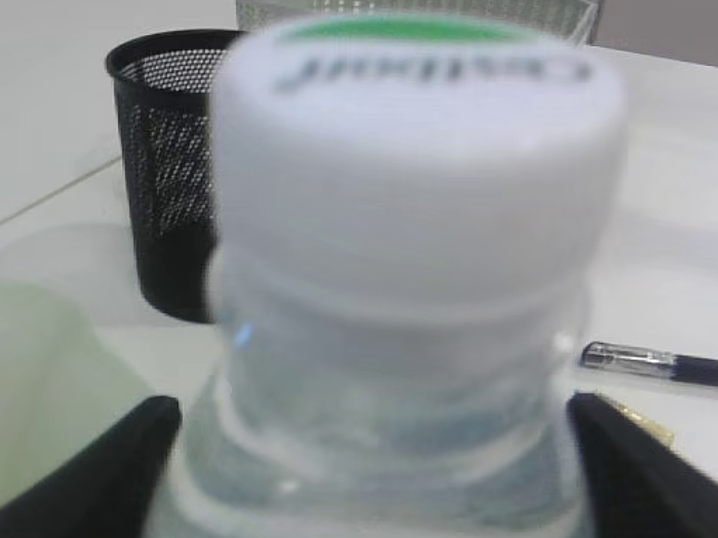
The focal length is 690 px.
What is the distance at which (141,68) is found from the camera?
11.73 inches

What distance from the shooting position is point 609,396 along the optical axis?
28.7 cm

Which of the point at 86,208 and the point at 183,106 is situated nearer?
the point at 183,106

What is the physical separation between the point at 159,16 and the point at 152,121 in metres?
0.484

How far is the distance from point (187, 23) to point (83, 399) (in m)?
0.547

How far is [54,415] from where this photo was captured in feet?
0.700

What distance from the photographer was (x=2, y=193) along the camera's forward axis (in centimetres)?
38.7

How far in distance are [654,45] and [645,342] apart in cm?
147.8

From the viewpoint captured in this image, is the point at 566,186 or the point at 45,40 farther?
the point at 45,40

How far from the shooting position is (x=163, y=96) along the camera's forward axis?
0.250 m

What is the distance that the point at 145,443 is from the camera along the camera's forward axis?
10.0 cm

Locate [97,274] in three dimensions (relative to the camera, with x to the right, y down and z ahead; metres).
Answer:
(-0.124, 0.003, 0.330)

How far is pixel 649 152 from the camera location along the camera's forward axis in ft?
1.635

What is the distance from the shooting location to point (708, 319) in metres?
0.337

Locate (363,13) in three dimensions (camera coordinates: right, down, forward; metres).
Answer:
(0.003, -0.194, 0.523)

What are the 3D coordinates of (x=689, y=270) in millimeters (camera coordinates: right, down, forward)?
(176, 1, 372)

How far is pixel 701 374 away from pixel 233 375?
197 millimetres

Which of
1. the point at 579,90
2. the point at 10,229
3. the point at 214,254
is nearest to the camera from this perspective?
the point at 214,254

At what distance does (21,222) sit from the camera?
1.189 feet

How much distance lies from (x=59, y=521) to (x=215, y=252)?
0.215 metres

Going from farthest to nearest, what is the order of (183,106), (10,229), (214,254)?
(10,229), (214,254), (183,106)

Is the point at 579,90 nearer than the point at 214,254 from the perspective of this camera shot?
No

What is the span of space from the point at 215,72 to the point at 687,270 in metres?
0.264
